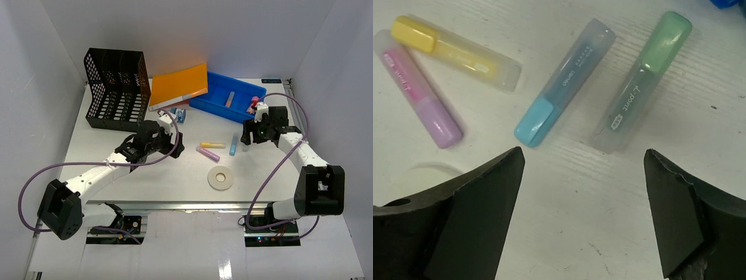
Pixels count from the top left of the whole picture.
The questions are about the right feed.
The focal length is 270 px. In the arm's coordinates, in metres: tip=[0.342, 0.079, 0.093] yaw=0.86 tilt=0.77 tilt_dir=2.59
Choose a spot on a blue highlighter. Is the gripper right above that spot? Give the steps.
Blue highlighter: at (565, 82)
Going straight down, the gripper lands at: (601, 131)
Error right in the image ≈ -0.028 m
Error up in the image ≈ 0.040 m
Image right, in the arm's axes = (cos(yaw), sin(yaw)) = (cos(0.86), sin(0.86)) = (0.652, 0.758)
Image up, in the arm's axes = (-sin(yaw), cos(yaw)) = (-0.758, 0.652)
Move = error right × image right + error up × image up = -0.028 × (0.652, 0.758) + 0.040 × (-0.758, 0.652) = (-0.049, 0.005) m
New position = tip + move = (0.342, 0.079) + (-0.049, 0.005) = (0.293, 0.084) m
Length of the move = √((-0.049)² + 0.005²) = 0.049 m
Lined up (within 0.02 m)? 0.049 ≥ 0.02, so no
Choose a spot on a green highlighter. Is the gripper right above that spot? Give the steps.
Green highlighter: at (646, 78)
Going straight down, the gripper lands at: (601, 131)
Error right in the image ≈ 0.035 m
Error up in the image ≈ 0.044 m
Image right, in the arm's axes = (cos(yaw), sin(yaw)) = (cos(0.86), sin(0.86)) = (0.652, 0.758)
Image up, in the arm's axes = (-sin(yaw), cos(yaw)) = (-0.758, 0.652)
Move = error right × image right + error up × image up = 0.035 × (0.652, 0.758) + 0.044 × (-0.758, 0.652) = (-0.011, 0.055) m
New position = tip + move = (0.342, 0.079) + (-0.011, 0.055) = (0.331, 0.134) m
Length of the move = √((-0.011)² + 0.055²) = 0.056 m
Lined up (within 0.02 m)? 0.056 ≥ 0.02, so no
